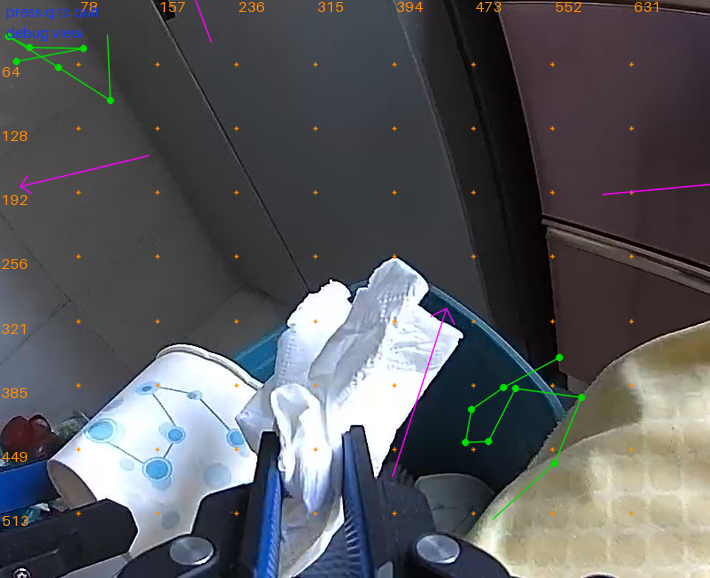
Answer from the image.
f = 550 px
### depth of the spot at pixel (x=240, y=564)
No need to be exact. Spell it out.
seven centimetres

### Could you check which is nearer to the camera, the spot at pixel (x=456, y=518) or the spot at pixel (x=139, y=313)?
the spot at pixel (x=456, y=518)

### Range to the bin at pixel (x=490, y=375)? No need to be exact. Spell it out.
twenty-eight centimetres

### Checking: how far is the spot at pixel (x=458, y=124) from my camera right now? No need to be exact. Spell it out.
sixty centimetres

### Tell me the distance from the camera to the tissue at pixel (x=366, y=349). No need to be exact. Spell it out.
thirteen centimetres

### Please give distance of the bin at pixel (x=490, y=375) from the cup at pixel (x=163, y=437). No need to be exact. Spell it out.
eighteen centimetres

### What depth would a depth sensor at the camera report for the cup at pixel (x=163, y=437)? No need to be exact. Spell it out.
seventeen centimetres

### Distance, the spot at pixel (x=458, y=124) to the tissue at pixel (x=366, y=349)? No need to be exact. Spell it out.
fifty-three centimetres

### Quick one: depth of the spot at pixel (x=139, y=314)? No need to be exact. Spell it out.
one hundred thirty-nine centimetres

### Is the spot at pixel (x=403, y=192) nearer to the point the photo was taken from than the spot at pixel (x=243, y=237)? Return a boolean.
true

